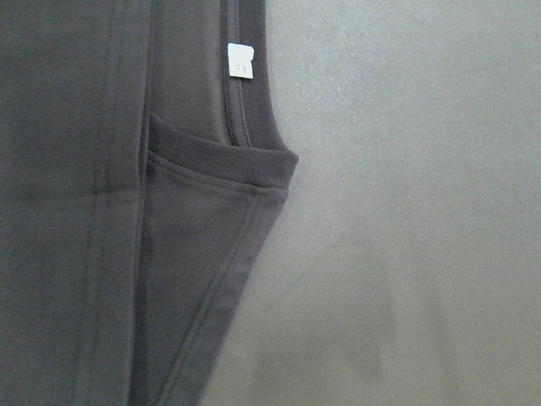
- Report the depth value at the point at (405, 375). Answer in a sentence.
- The distance from the camera to the point at (405, 375) is 175 mm.
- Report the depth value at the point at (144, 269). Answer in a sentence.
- The distance from the camera to the point at (144, 269) is 175 mm.
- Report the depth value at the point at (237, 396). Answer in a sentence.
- The distance from the camera to the point at (237, 396) is 167 mm.
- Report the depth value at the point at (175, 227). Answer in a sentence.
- The distance from the camera to the point at (175, 227) is 181 mm.
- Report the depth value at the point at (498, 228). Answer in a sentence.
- The distance from the camera to the point at (498, 228) is 197 mm.
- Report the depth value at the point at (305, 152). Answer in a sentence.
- The distance from the camera to the point at (305, 152) is 197 mm.
